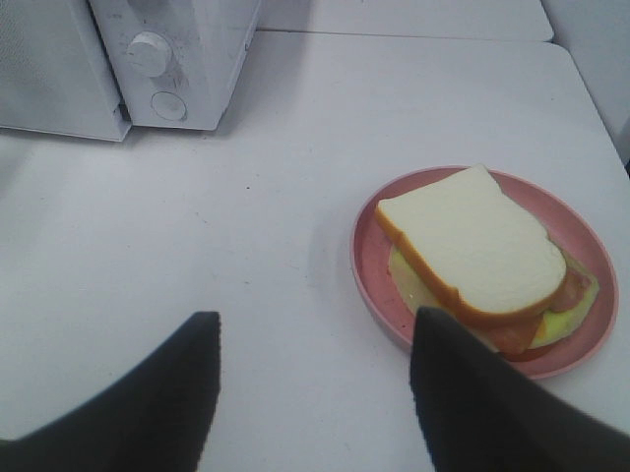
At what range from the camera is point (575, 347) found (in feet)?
1.153

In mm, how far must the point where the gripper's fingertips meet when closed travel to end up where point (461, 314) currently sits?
249

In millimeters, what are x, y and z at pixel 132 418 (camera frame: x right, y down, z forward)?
(-27, 29, 73)

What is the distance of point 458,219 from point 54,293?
1.095ft

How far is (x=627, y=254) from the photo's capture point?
43.9 centimetres

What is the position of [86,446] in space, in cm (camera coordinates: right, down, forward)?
(-3.0, 3.0, 6.5)

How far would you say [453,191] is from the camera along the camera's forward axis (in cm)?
40.5

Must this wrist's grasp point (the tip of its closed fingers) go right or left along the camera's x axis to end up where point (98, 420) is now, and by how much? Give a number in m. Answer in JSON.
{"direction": "left", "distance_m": 0.032}

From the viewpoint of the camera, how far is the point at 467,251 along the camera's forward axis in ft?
1.196

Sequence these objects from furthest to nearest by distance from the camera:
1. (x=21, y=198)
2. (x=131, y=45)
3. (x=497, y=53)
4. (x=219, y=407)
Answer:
(x=497, y=53) > (x=21, y=198) > (x=131, y=45) > (x=219, y=407)

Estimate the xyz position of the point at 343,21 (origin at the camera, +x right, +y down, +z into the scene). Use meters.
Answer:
(0.041, -0.287, 0.720)

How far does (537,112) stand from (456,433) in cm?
56.0

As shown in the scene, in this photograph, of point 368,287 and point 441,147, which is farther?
point 441,147

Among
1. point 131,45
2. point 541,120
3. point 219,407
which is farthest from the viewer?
point 541,120

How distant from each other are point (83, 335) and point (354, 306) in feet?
0.701

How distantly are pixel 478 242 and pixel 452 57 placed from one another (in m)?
0.373

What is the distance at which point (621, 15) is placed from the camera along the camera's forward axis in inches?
21.42

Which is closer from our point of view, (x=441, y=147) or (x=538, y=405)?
(x=538, y=405)

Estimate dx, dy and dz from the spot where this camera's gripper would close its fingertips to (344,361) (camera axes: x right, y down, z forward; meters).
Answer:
(0.022, 0.076, 0.250)

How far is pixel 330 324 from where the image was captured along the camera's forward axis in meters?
0.391

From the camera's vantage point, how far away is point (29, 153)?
0.527 metres

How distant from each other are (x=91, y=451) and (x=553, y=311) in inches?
13.88

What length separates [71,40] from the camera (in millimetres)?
463

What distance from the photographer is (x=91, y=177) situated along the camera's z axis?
1.648ft

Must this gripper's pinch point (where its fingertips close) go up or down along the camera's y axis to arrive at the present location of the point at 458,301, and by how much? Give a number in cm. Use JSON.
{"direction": "down", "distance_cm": 2.6}

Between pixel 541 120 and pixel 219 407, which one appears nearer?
pixel 219 407

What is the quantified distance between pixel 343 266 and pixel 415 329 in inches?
12.29
